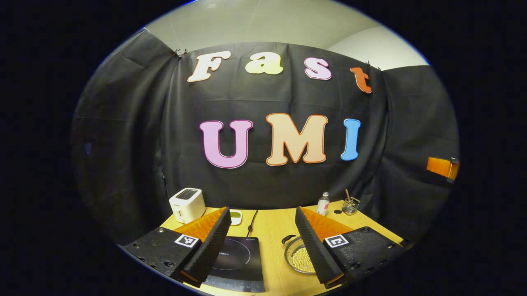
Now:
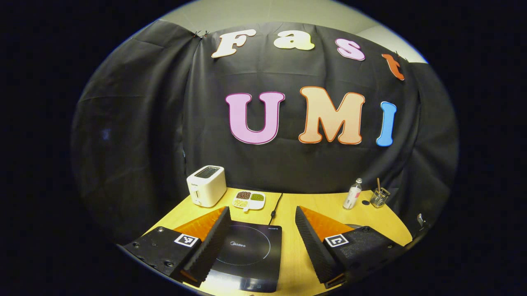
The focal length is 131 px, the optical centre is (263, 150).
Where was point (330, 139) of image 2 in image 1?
[295, 160]
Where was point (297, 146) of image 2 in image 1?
[266, 168]
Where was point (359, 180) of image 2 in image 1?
[325, 193]
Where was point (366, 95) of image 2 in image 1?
[329, 115]
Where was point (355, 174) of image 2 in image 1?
[323, 188]
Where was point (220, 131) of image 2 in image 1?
[196, 156]
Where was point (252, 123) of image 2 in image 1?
[224, 149]
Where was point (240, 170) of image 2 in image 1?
[216, 191]
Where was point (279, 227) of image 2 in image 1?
[256, 239]
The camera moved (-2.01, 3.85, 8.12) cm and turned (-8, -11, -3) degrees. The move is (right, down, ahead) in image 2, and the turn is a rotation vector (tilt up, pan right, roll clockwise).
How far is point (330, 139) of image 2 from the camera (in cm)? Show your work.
Match in image 1: (295, 160)
Lens distortion: too large to triangulate
Estimated depth ~ 58.8 cm
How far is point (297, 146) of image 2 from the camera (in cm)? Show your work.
Match in image 1: (266, 168)
Lens distortion: small
Corrected for the turn = (266, 168) rotated by (8, 11, 3) degrees = (291, 151)
Shift in x = 291 - 297 = -6 px, too small to triangulate
Estimated depth ~ 63.7 cm
